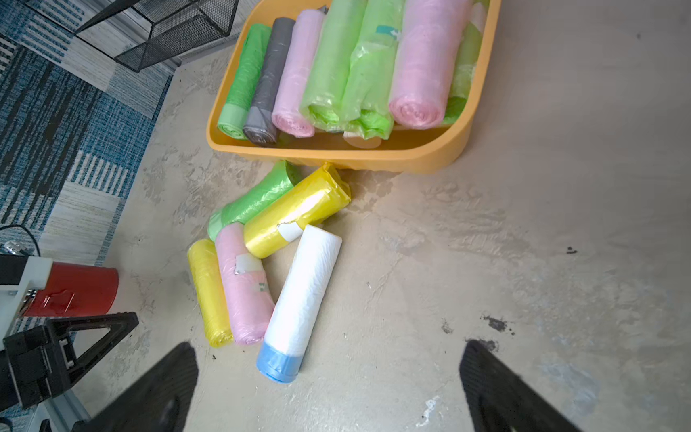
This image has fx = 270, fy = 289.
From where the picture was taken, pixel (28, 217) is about 51.5 cm away.
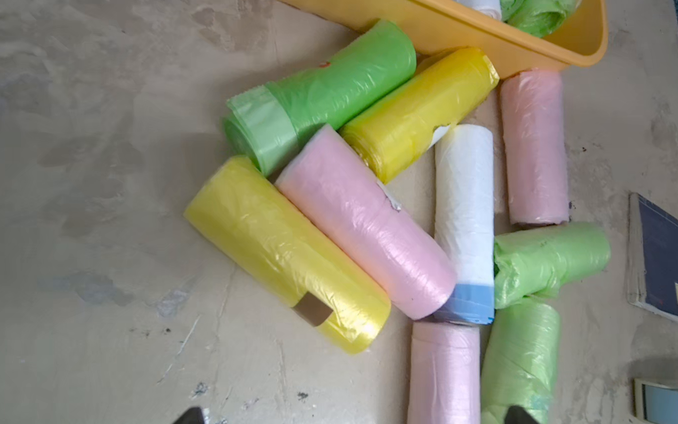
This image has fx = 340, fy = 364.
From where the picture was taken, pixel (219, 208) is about 18.1 cm away.
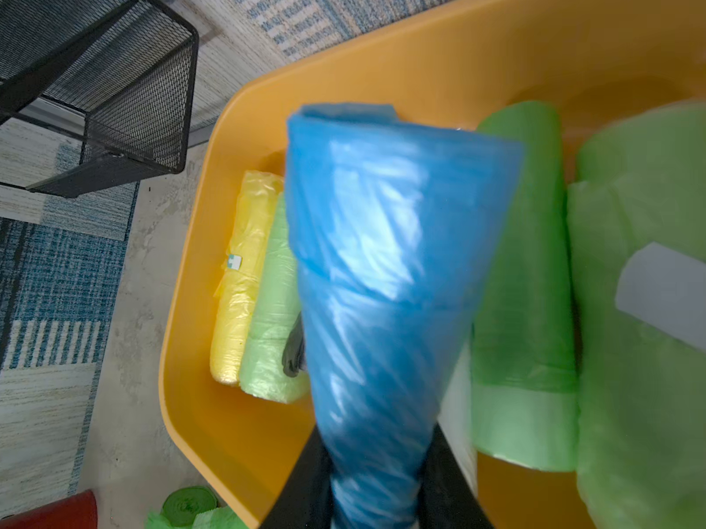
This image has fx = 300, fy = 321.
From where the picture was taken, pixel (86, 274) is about 56.1 cm away.
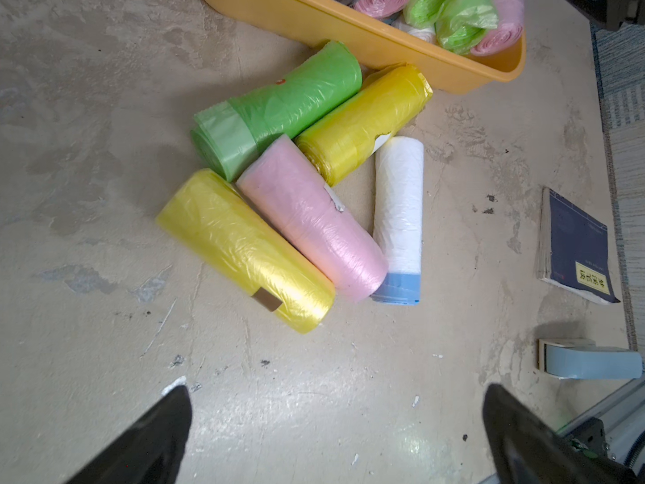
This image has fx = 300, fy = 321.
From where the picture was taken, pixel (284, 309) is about 21.8 cm away.
